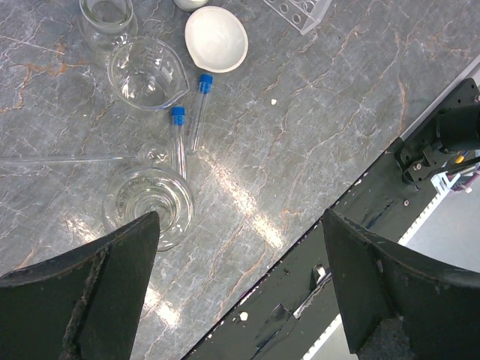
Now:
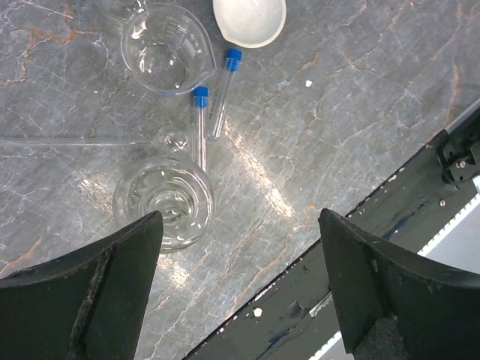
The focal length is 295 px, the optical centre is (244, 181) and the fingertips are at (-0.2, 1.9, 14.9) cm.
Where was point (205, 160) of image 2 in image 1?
[185, 172]
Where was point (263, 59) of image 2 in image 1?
[232, 83]
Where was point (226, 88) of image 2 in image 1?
[201, 108]
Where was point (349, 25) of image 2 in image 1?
[305, 52]
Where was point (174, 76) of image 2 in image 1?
[154, 99]
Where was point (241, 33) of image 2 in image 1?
[210, 60]
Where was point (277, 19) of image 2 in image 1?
[241, 48]
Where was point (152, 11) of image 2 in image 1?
[133, 44]
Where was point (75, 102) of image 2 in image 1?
[66, 125]
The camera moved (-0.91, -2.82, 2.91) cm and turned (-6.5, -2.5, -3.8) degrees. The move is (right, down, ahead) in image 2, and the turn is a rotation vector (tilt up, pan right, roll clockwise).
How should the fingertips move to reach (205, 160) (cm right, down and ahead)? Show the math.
Match in image 1: (185, 172)
Lens distortion: small
Corrected for the turn = (185, 172) rotated by (6.5, 2.5, 3.8) degrees = (200, 135)
Shift in y = 135 - 160 = -25 px
Pixels from centre = 135 - 181 = -46 px
Depth = (focal length · move down - pixels from centre · move ahead) / shift = (295 · (-2.82) - (-46) · 2.91) / (-25) = (-831.9 - (-133.86)) / (-25) = -698.04 / (-25) = 27.9 cm
Right of the camera = (x - centre x) · depth / focal length = (205 - 244) · 27.9 / 295 = -3.7 cm
Down from the camera = (y - centre y) · depth / focal length = (160 - 181) · 27.9 / 295 = -2.0 cm
Offset = (right, down, depth) - fingertips = (-3.7, -2.0, 27.9) - (-0.2, 1.9, 14.9) = (-3.5, -3.9, 13.0) cm
If I closed now, would that point be between the fingertips? no
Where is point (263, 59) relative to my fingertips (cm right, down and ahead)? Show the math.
Match in image 1: (232, 83)
Lens distortion: small
Corrected for the turn = (232, 83) rotated by (6.5, 2.5, 3.8) degrees = (253, 44)
Shift in y = 44 - 59 = -15 px
Pixels from centre = 44 - 181 = -137 px
Depth = (focal length · move down - pixels from centre · move ahead) / shift = (295 · (-2.82) - (-137) · 2.91) / (-15) = (-831.9 - (-398.67)) / (-15) = -433.23 / (-15) = 28.9 cm
Right of the camera = (x - centre x) · depth / focal length = (263 - 244) · 28.9 / 295 = 1.9 cm
Down from the camera = (y - centre y) · depth / focal length = (59 - 181) · 28.9 / 295 = -12.0 cm
Offset = (right, down, depth) - fingertips = (1.9, -12.0, 28.9) - (-0.2, 1.9, 14.9) = (2.1, -13.9, 14.0) cm
If I closed now, would that point be between the fingertips? no
